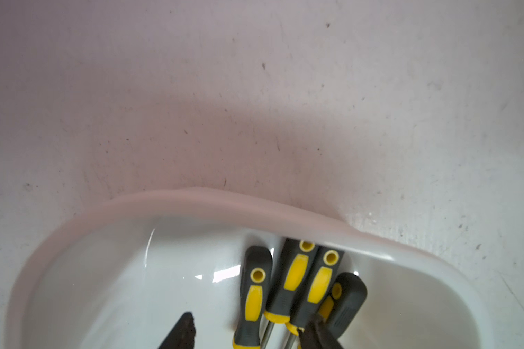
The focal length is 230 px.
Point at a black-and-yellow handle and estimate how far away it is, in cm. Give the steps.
Position in the image: (257, 266)
Edge pixels: (240, 299), (265, 302)
Size in the image = √((265 − 240)² + (302 − 299)²) = 25 px
True size ≈ 1.4 cm
Distance from the camera = focal length × true size ÷ size in the image = 230 × 1.4 ÷ 25 = 12.9 cm
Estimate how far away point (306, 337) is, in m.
0.088
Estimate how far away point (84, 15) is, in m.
0.106
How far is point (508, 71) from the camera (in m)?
0.123
